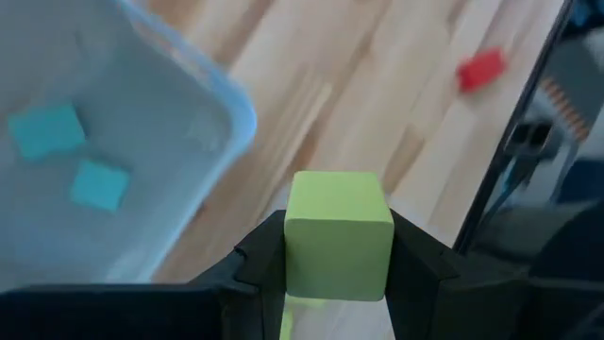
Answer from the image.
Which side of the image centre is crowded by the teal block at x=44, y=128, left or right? left
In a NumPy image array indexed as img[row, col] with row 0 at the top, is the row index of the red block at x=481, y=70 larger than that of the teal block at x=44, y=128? no
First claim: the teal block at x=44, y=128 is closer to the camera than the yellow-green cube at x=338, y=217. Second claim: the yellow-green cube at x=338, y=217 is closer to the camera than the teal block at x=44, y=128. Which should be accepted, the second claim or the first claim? the second claim
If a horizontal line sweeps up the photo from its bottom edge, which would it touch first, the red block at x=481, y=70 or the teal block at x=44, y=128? the teal block
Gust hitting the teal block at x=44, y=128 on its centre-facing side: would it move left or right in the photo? left
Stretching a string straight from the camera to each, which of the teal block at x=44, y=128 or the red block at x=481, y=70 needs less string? the teal block
